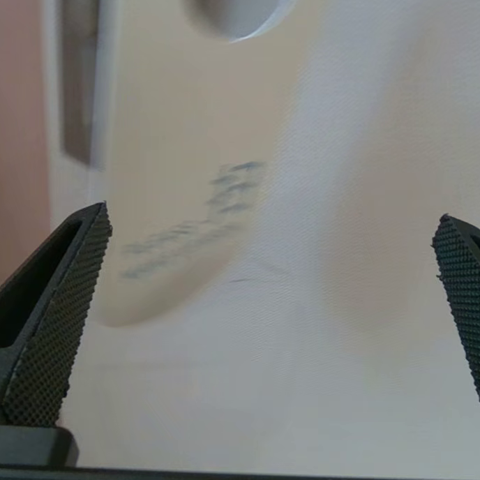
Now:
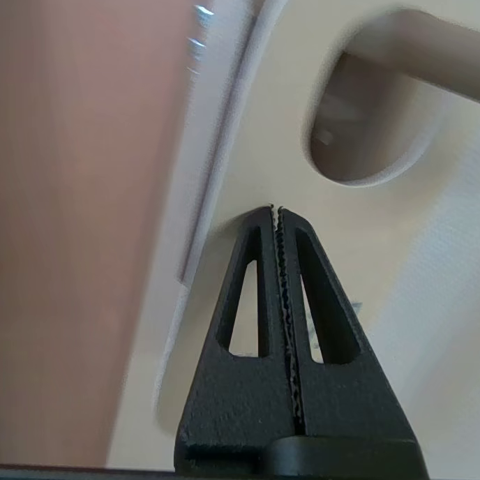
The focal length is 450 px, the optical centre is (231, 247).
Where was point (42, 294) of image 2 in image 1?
out of view
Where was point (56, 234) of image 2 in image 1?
out of view
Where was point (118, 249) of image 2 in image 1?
[30, 149]
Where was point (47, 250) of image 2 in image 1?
out of view
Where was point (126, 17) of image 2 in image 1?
out of view
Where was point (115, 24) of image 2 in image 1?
out of view
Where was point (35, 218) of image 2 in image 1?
out of view
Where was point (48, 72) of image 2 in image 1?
out of view
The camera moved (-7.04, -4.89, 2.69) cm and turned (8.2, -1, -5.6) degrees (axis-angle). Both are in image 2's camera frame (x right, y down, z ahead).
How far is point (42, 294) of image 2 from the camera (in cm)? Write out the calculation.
Match in image 1: out of view, so can't triangulate
Depth ~ 49.7 cm
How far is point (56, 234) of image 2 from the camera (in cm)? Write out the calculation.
Match in image 1: out of view, so can't triangulate
Depth ~ 45.0 cm
